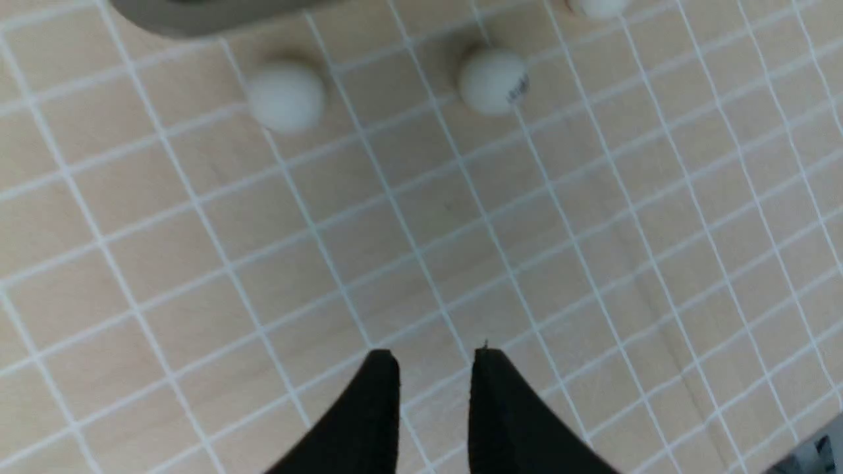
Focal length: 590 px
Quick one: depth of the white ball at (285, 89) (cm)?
29.1 centimeters.

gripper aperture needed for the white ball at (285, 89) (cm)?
3.9 centimeters.

